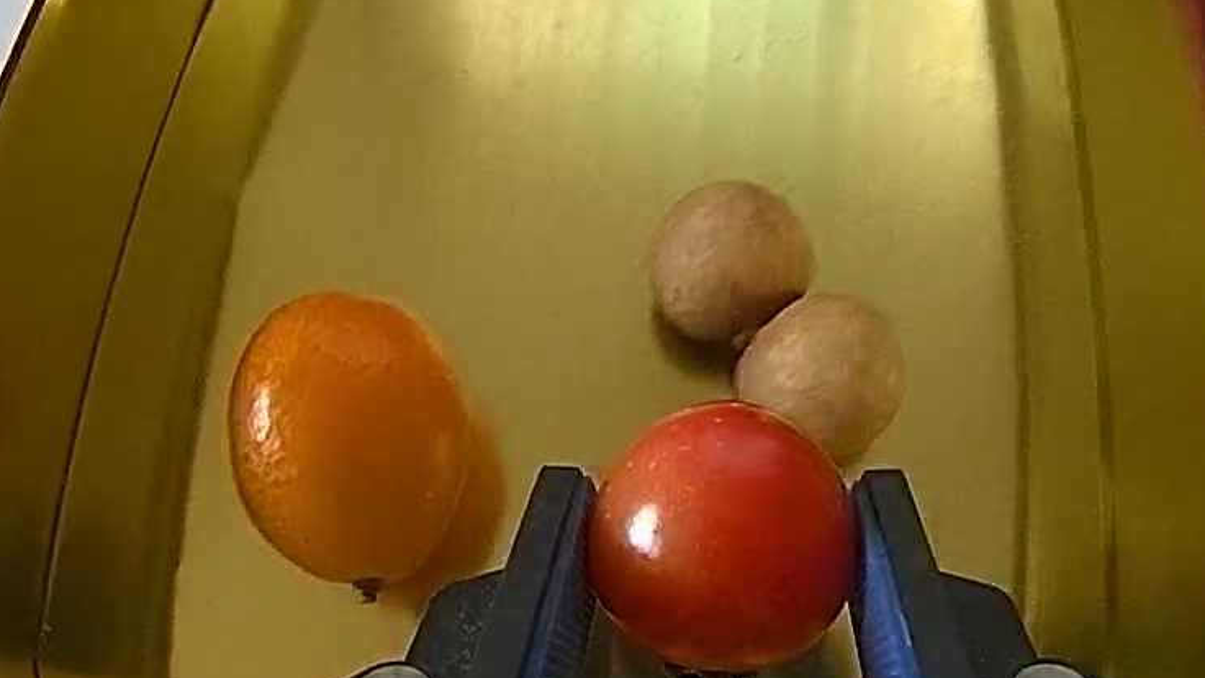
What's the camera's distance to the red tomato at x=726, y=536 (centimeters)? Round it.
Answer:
10cm
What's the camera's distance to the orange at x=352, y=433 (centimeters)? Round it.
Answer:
12cm
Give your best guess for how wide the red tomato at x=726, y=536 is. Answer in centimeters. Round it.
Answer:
3cm
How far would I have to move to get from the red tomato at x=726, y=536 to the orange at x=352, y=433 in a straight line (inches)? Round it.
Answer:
2in
